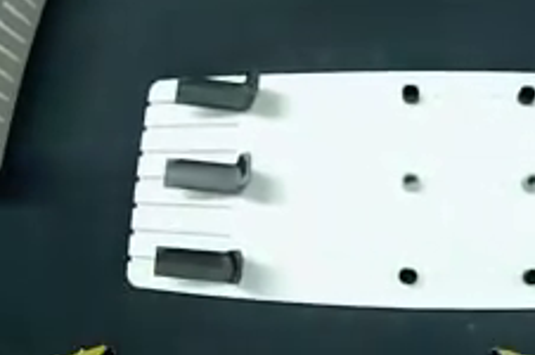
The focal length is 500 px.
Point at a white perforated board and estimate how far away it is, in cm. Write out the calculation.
Position in the image: (375, 183)
Endpoints: (344, 74), (344, 304)
Size in the image = 304 − 74 = 230 px
Real size ≈ 15.7 cm
Depth = focal length × real size ÷ size in the image = 500 × 15.7 ÷ 230 = 34.1 cm
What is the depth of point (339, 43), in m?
0.363
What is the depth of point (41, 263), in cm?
37.8
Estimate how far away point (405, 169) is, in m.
0.322
